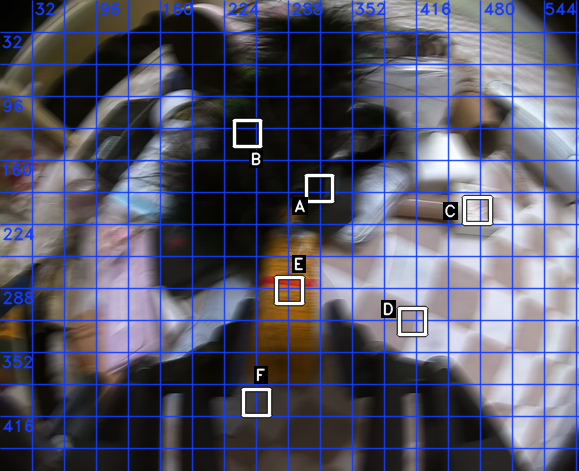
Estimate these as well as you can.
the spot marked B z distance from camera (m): 0.085
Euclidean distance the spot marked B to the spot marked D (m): 0.129
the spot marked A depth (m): 0.100
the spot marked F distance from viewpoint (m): 0.110
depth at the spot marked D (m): 0.111
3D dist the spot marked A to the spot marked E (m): 0.052
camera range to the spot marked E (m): 0.113
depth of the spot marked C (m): 0.108
